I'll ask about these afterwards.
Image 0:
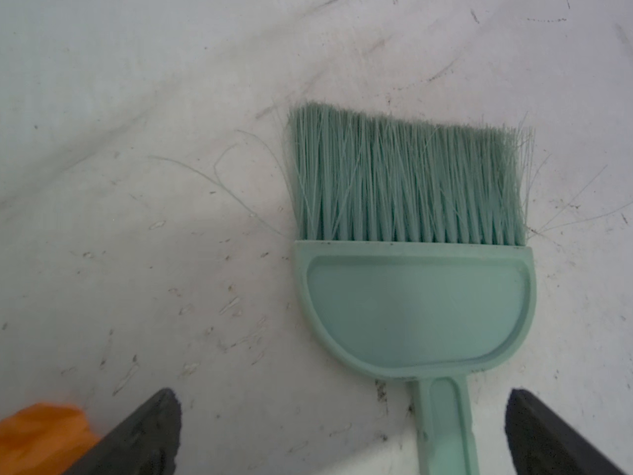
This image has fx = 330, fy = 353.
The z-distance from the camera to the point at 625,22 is 260 mm.
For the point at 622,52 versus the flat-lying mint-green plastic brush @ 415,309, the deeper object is the point at 622,52.
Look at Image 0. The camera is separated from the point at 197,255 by 135 mm.
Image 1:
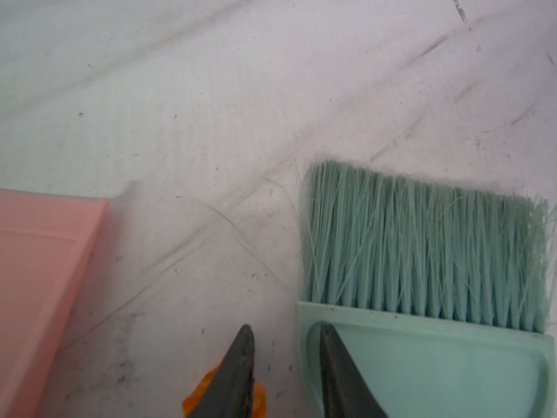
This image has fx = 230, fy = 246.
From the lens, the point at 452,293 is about 111 mm away.
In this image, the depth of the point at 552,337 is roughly 111 mm.
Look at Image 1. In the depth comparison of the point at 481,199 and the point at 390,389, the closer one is the point at 390,389.
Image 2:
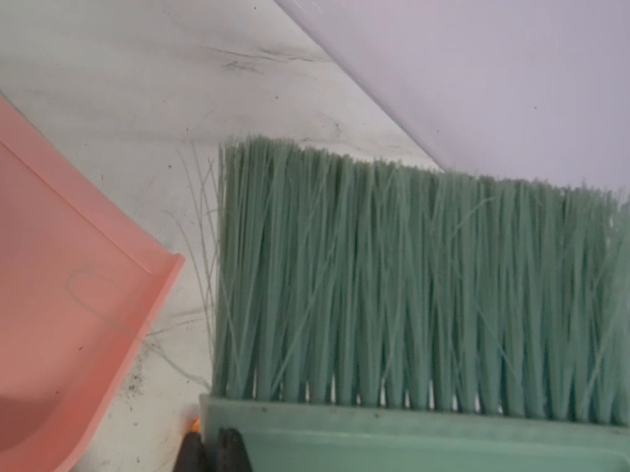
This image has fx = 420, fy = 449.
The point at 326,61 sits 346 mm from the camera.
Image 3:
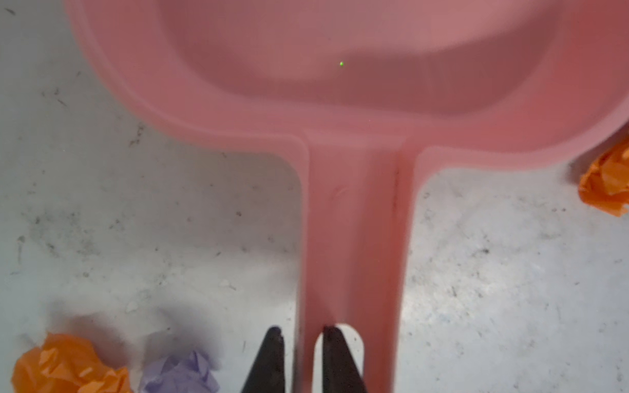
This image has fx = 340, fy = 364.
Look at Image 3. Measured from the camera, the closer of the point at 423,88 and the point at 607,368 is the point at 423,88.
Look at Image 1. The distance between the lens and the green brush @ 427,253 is 114 mm.
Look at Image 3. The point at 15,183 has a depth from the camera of 114 mm.
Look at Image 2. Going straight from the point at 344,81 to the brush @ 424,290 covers 272 mm.
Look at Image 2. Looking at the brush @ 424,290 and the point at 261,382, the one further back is the brush @ 424,290.
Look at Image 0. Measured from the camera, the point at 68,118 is 138 mm away.
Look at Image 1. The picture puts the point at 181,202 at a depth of 112 mm.
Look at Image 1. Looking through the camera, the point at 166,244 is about 108 mm away.
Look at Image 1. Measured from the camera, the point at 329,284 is 109 mm away.
